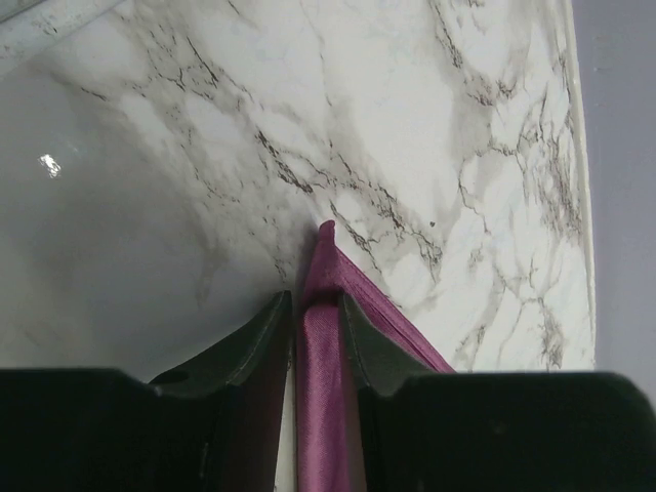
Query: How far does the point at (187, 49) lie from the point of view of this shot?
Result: 11.0 cm
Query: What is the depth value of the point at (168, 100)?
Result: 11.0 cm
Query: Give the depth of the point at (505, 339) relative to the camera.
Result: 29.9 cm
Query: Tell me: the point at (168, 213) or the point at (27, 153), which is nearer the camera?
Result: the point at (27, 153)
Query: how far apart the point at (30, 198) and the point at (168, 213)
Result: 3.3 cm
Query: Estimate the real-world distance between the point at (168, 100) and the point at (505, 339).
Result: 28.0 cm
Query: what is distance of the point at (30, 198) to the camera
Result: 9.6 cm
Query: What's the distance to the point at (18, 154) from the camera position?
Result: 9.2 cm
